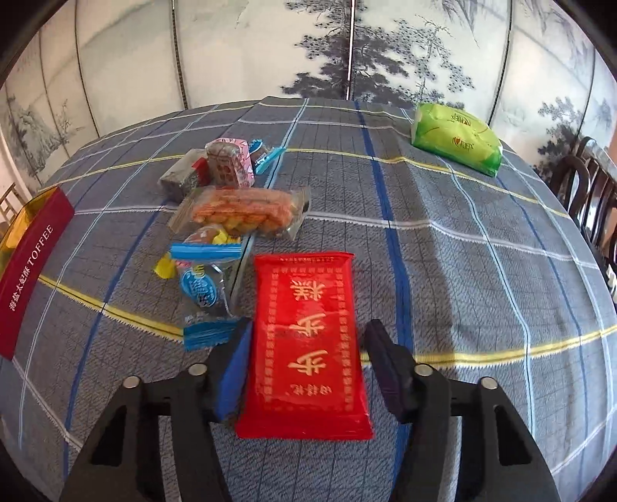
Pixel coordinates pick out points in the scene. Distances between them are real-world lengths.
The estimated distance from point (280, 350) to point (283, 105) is 46 cm.
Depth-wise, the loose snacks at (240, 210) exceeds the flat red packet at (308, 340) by 6 cm.
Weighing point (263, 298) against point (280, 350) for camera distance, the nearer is point (280, 350).
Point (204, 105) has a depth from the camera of 58 cm.
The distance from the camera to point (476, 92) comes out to 45 cm.
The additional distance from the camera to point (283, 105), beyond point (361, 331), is 27 cm.
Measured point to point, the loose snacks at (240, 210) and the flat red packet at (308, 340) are 11 cm apart.
